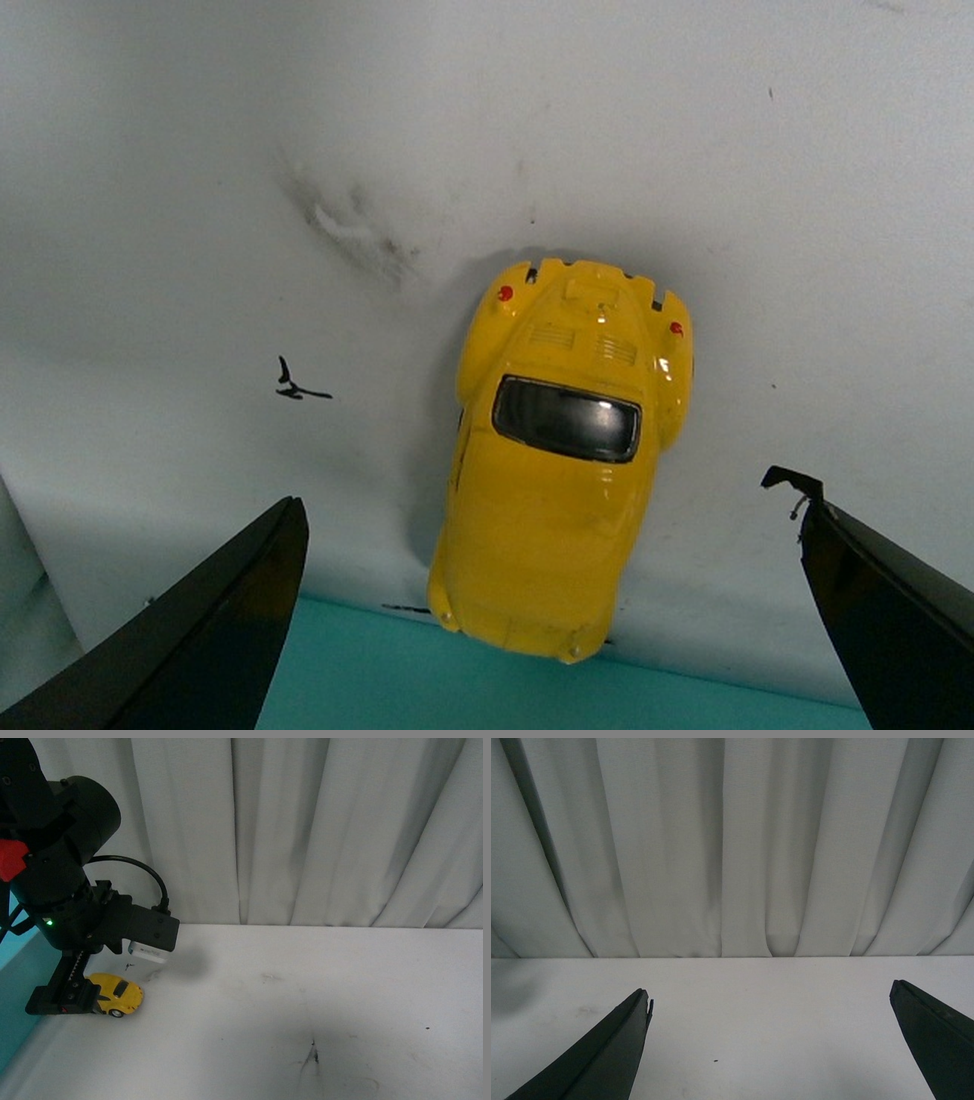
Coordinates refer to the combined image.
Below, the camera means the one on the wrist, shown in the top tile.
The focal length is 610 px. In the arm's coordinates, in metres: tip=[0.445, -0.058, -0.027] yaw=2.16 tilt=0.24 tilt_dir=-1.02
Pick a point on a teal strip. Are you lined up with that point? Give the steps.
Teal strip: at (458, 692)
Spot straight below the gripper: (546, 475)
Gap right in the picture ~ -0.019 m
Gap up in the picture ~ -0.092 m
Picture right, in the arm's axes = (cos(yaw), sin(yaw)) = (cos(2.16), sin(2.16)) = (-0.556, 0.831)
Picture up, in the arm's axes = (-sin(yaw), cos(yaw)) = (-0.831, -0.556)
Move = gap right * picture right + gap up * picture up = -0.019 * (-0.556, 0.831) + (-0.092) * (-0.831, -0.556) = (0.087, 0.035) m
Goal = tip + move = (0.445, -0.058) + (0.087, 0.035) = (0.532, -0.023) m
Distance to move = sqrt(0.087**2 + 0.035**2) = 0.094 m
Lined up (within 0.02 m)? 0.094 >= 0.02, so no
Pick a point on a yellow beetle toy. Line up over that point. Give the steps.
Yellow beetle toy: at (564, 458)
Spot straight below the gripper: (546, 475)
Gap right in the picture ~ 0.003 m
Gap up in the picture ~ 0.003 m
Picture right, in the arm's axes = (cos(yaw), sin(yaw)) = (cos(2.16), sin(2.16)) = (-0.556, 0.831)
Picture up, in the arm's axes = (-sin(yaw), cos(yaw)) = (-0.831, -0.556)
Move = gap right * picture right + gap up * picture up = 0.003 * (-0.556, 0.831) + 0.003 * (-0.831, -0.556) = (-0.004, 0.001) m
Goal = tip + move = (0.445, -0.058) + (-0.004, 0.001) = (0.441, -0.057) m
Distance to move = sqrt((-0.004)**2 + 0.001**2) = 0.004 m
Lined up already (within 0.02 m)? 0.004 < 0.02, so yes
